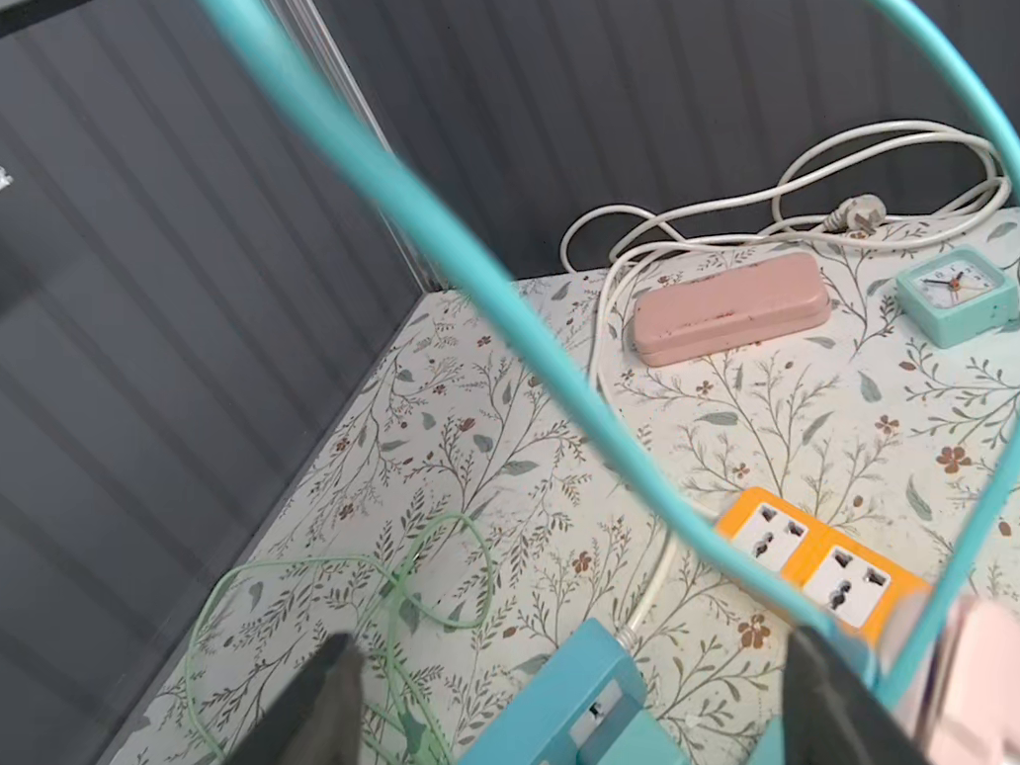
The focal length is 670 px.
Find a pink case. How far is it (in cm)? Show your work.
Position in the image: (767, 299)
Edge pixels: (633, 335), (823, 285)
Size in the image = sqrt((823 - 633)^2 + (335 - 285)^2) = 196 px
Real size ≈ 16.3 cm
Depth = focal length * real size / size in the image = 670 * 16.3 / 196 = 55.7 cm
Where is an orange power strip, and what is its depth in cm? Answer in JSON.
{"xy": [819, 559], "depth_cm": 37.0}
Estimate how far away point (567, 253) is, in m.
0.819
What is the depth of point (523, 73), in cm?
70.6
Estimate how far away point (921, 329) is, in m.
0.506
